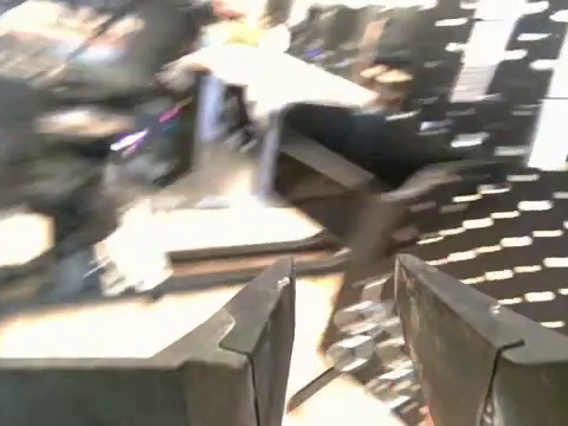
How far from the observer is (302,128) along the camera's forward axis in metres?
0.217

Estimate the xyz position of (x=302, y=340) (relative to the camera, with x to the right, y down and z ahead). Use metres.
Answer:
(0.021, 0.139, 0.419)

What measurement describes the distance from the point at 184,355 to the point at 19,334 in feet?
1.269

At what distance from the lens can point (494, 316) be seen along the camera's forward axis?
0.229ft

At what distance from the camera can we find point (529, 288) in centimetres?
22.2

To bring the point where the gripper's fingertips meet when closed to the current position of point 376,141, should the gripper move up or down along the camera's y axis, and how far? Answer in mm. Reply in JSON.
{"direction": "up", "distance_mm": 65}

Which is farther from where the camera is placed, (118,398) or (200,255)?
(200,255)

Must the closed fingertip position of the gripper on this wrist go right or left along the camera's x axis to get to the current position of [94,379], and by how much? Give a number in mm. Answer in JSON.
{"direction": "left", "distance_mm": 34}

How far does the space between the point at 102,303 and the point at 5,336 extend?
84mm

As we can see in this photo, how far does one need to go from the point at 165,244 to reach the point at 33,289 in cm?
15.2

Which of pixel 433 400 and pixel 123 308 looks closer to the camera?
pixel 433 400

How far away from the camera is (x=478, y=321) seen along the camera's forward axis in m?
0.068

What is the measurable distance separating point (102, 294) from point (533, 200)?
0.401m

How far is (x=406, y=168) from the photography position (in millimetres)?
247

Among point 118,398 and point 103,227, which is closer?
point 118,398

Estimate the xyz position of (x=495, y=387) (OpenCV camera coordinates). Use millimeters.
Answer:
(34, 28, 60)

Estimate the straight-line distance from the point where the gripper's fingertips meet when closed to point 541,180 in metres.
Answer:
0.169

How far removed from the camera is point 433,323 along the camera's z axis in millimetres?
80

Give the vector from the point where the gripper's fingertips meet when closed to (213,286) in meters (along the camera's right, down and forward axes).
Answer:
(-0.100, 0.071, 0.358)

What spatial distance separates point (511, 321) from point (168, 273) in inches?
16.64

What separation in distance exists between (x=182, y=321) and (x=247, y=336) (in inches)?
14.78

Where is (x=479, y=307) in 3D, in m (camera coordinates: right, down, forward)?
(0.039, 0.019, 0.074)

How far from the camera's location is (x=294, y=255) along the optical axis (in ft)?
1.802

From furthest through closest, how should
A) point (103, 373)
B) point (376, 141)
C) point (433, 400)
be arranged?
point (376, 141), point (433, 400), point (103, 373)

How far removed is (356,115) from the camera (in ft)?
0.805

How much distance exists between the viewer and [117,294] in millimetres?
419

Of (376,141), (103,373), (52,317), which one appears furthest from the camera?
(52,317)
